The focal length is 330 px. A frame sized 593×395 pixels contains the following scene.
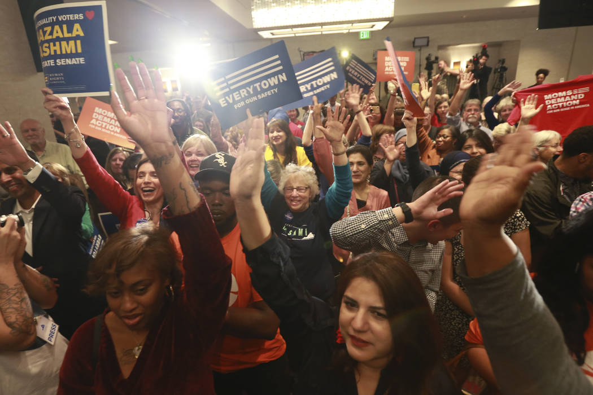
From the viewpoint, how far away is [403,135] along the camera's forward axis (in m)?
3.65

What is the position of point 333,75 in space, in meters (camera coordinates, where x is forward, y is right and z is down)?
(3.45, 0.39, -1.28)

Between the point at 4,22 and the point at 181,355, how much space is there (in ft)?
12.6

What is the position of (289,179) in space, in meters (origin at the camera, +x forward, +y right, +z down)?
(2.34, -0.05, -0.13)

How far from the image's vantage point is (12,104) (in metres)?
3.31

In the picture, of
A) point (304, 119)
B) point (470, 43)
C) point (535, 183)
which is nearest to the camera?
point (535, 183)

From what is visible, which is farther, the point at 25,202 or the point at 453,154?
the point at 453,154

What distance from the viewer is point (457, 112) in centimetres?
463

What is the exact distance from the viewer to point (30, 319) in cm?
126

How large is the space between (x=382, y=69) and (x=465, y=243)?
5.43 meters

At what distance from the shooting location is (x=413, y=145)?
277 centimetres

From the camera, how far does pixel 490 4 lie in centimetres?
888

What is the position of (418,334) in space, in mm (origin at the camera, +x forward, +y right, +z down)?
(1110, 412, 462)

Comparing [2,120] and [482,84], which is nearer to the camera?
[2,120]

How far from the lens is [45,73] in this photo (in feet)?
7.01

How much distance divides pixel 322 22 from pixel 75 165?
4714 mm

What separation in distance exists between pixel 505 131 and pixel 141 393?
13.2 ft

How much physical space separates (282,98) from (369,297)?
4.77ft

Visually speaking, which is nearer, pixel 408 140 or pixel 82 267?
pixel 82 267

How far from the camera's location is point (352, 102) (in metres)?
3.46

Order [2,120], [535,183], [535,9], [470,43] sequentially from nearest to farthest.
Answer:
[535,183]
[2,120]
[535,9]
[470,43]

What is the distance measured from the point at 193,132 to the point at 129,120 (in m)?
4.12

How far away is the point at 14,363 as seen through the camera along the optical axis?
49.3 inches
